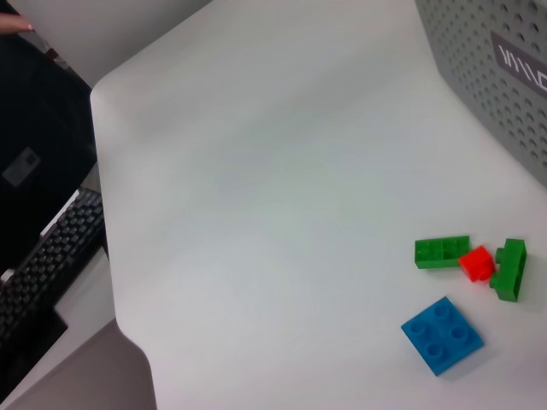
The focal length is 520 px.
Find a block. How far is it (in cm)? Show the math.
Location: (443, 336)
Edges: (425, 309), (460, 360)
Apparent size = sqrt((460 - 425)**2 + (360 - 309)**2) = 62 px
Physical size ~ 3.3 cm
Depth = focal length * physical size / apparent size = 520 * 3.3 / 62 = 27.7 cm
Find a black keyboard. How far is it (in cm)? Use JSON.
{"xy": [44, 264], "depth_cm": 80.2}
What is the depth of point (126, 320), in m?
0.41
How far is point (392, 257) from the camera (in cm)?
33.1
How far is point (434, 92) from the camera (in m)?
0.39
